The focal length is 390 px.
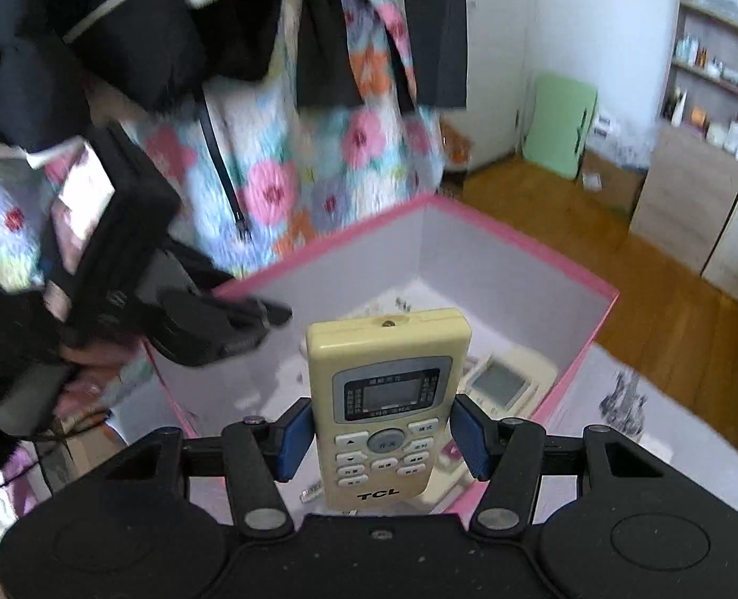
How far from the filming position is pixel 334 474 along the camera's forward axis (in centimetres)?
12.8

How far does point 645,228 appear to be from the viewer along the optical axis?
1.567m

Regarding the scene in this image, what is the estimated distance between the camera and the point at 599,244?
156.0 cm

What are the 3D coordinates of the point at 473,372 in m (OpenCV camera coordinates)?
(0.083, 0.058, 0.302)

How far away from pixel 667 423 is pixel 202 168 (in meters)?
0.894

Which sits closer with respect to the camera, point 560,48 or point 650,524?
point 650,524

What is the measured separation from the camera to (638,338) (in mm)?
1165

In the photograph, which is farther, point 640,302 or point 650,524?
point 640,302

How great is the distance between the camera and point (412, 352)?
106 mm

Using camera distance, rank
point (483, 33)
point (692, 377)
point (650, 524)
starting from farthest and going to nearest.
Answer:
1. point (483, 33)
2. point (692, 377)
3. point (650, 524)

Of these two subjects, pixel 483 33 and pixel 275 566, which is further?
pixel 483 33

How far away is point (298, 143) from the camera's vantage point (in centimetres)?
86.5

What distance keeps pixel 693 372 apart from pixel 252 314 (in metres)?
1.471

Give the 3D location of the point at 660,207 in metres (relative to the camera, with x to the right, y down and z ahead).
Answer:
(1.357, -0.449, 1.450)

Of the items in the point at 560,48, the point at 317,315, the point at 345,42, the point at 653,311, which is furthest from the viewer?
the point at 560,48

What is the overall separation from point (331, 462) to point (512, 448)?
6.7cm

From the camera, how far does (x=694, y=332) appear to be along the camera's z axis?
3.821 ft

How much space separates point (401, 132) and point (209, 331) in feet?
3.271

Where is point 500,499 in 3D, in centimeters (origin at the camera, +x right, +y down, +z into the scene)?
(2.3, 3.5, 6.0)

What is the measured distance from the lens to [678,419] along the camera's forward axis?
0.287m

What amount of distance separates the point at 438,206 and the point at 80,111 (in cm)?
49.3

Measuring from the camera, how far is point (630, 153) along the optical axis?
1546mm

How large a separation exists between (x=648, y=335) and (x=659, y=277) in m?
0.413
